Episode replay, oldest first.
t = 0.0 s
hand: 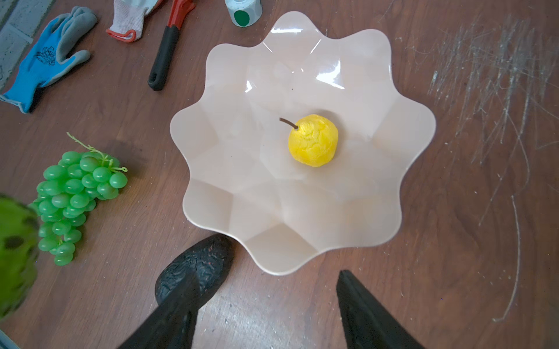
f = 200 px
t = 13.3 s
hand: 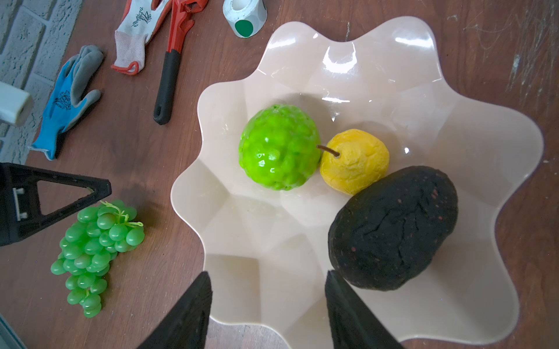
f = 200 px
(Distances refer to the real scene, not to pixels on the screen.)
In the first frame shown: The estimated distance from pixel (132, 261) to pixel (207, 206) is 6.3 inches.
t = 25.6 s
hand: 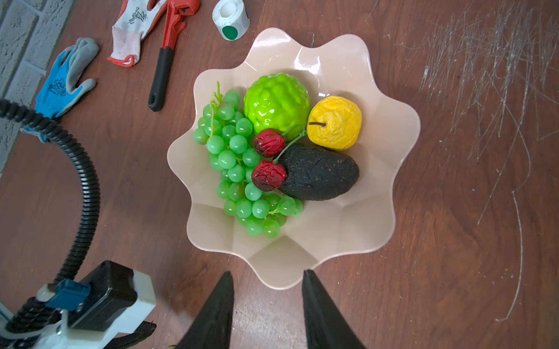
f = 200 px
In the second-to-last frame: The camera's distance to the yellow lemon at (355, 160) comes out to 5.6 inches.
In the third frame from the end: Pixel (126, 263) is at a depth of 10.5 inches.
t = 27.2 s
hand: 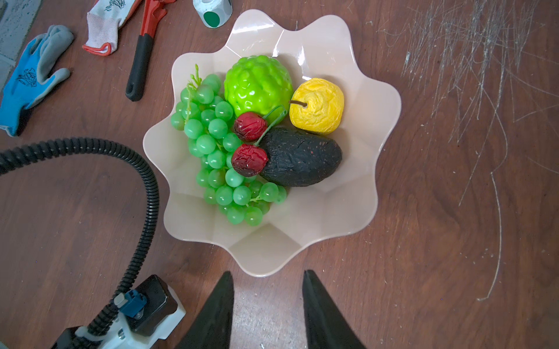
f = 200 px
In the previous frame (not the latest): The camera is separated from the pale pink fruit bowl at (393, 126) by 7.1 inches.
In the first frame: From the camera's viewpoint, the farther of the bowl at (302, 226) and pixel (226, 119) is pixel (226, 119).
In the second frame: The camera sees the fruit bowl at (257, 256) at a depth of 7.3 inches.
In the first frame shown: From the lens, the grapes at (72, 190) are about 9.7 inches away.
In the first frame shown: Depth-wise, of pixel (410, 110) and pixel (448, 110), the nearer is pixel (410, 110).
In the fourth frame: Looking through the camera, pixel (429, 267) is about 7.6 inches away.
